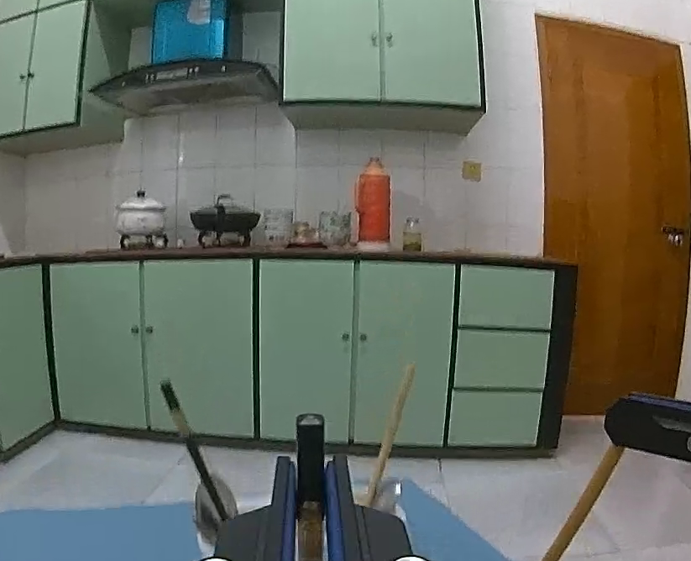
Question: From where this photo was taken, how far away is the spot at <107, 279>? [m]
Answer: about 1.91 metres

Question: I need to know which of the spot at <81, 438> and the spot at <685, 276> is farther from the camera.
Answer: the spot at <685, 276>

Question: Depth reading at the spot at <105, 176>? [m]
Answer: about 2.41 metres

